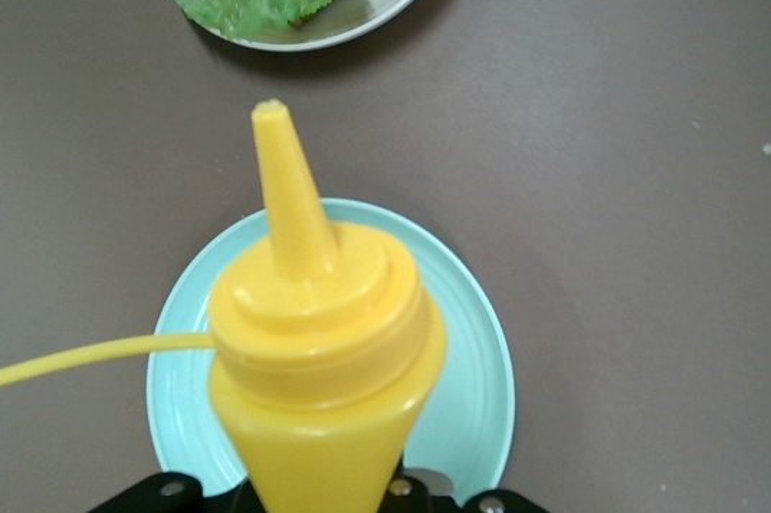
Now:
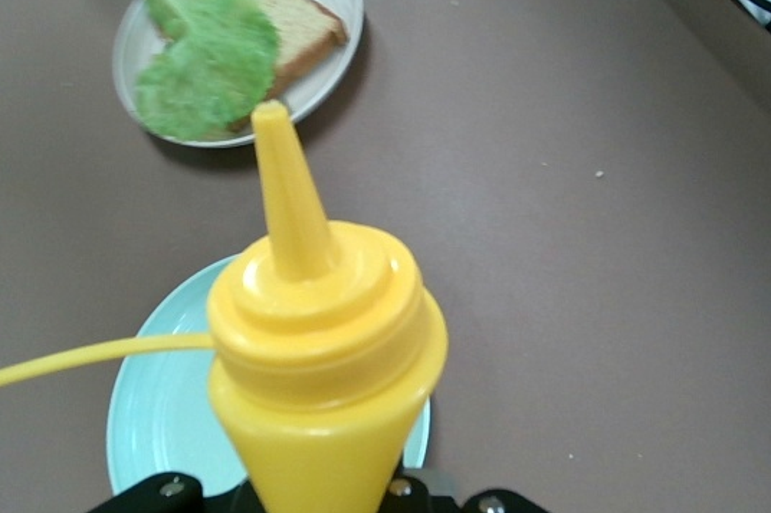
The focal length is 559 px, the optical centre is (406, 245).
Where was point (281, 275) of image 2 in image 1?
moved
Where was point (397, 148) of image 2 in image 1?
[503, 76]
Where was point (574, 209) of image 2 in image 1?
[725, 192]
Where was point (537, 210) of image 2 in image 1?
[675, 187]
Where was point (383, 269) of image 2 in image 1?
moved
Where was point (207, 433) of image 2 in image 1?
hidden
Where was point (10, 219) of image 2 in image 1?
[28, 106]
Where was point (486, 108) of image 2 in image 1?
[630, 34]
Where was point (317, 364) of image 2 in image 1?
moved
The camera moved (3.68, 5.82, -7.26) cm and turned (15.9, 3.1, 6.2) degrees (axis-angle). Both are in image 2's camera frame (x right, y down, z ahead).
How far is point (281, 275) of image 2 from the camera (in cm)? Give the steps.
Match in image 1: it moved, so can't triangulate
Estimated depth ≈ 9.0 cm
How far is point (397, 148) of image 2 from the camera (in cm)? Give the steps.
Match in image 1: (503, 76)
Lens distortion: small
Without the rotation = (503, 76) rotated by (-15.9, -3.1, -6.2) degrees = (459, 229)
Parallax in y = 229 − 148 = 81 px
Pixels from centre = 229 − 245 = -16 px
Depth = (focal length × move down − pixels from centre × move ahead) ÷ parallax = (559 × 5.82 − (-16) × (-7.26)) ÷ 81 = (3253.38 − 116.16) ÷ 81 = 3137.22 ÷ 81 = 38.7 cm
